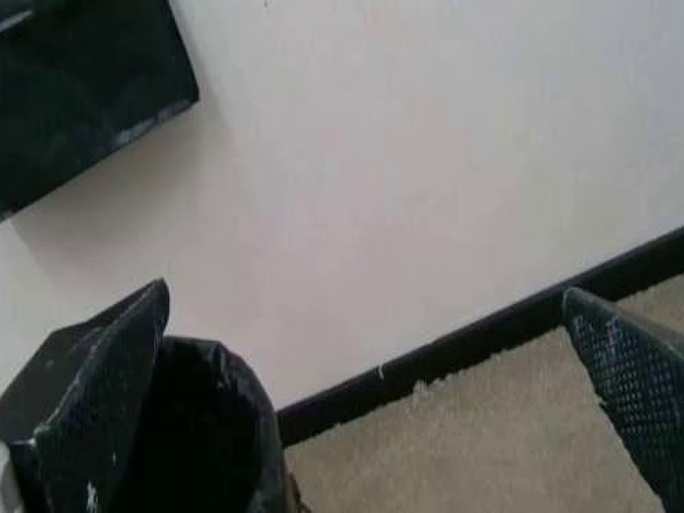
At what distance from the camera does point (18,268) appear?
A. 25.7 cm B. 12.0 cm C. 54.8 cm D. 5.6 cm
C. 54.8 cm
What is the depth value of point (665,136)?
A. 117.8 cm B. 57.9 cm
B. 57.9 cm
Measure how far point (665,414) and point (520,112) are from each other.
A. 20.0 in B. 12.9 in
A. 20.0 in
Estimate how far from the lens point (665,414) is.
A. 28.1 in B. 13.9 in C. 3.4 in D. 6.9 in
C. 3.4 in
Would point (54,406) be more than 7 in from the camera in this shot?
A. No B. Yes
A. No
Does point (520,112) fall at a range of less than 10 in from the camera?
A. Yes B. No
B. No
